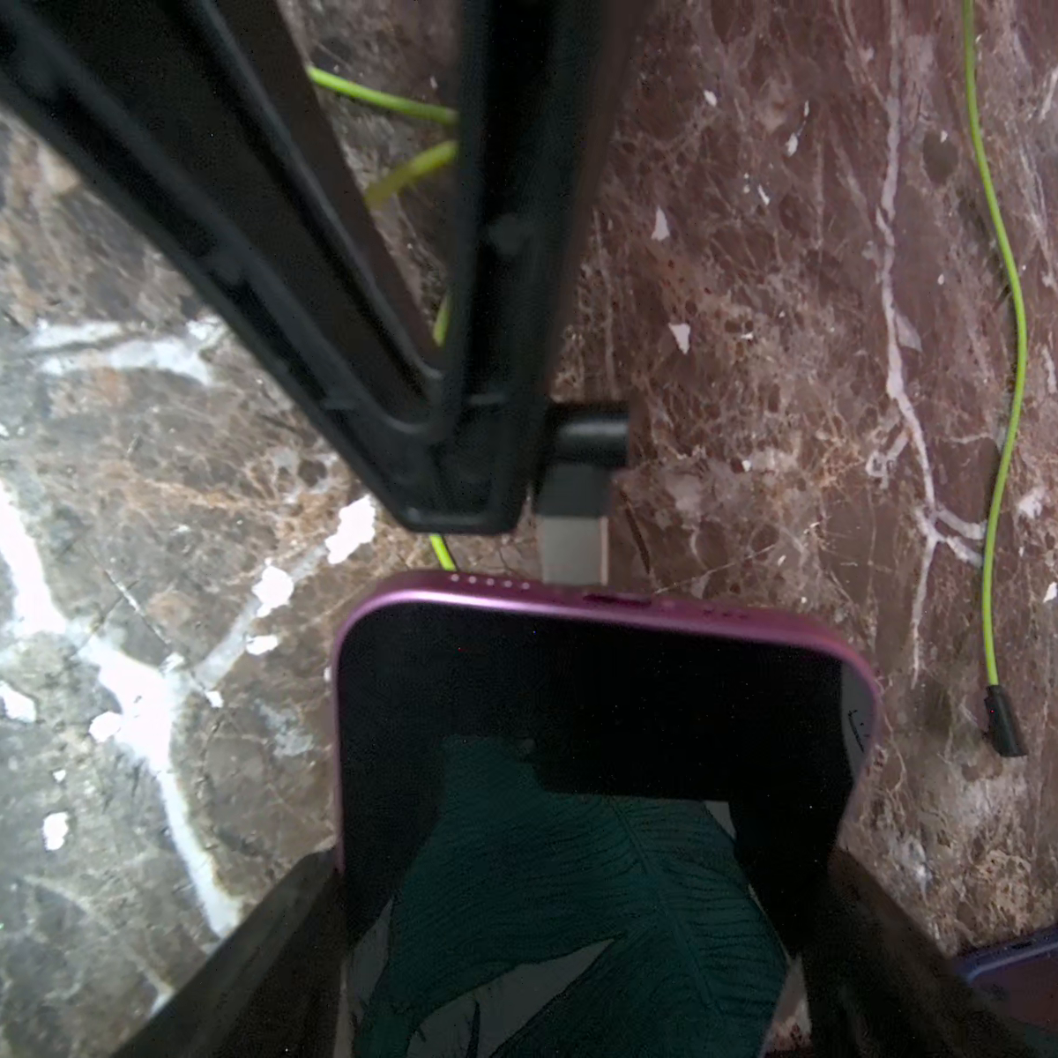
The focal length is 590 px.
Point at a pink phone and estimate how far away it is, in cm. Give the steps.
Location: (605, 755)
Edge pixels: (339, 815), (842, 815)
Apparent size = 842 - 339 = 503 px
Real size ≈ 6.9 cm
Distance from the camera = focal length * real size / apparent size = 590 * 6.9 / 503 = 8.1 cm
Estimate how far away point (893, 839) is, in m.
0.184
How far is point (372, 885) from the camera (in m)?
0.085
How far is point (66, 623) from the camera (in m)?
0.116
